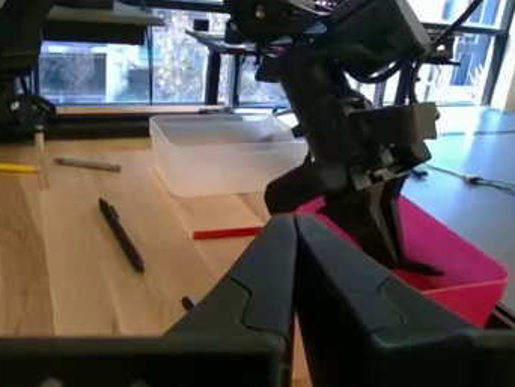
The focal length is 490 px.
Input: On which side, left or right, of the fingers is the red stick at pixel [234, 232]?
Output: left
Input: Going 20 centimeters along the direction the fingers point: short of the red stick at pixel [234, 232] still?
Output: yes
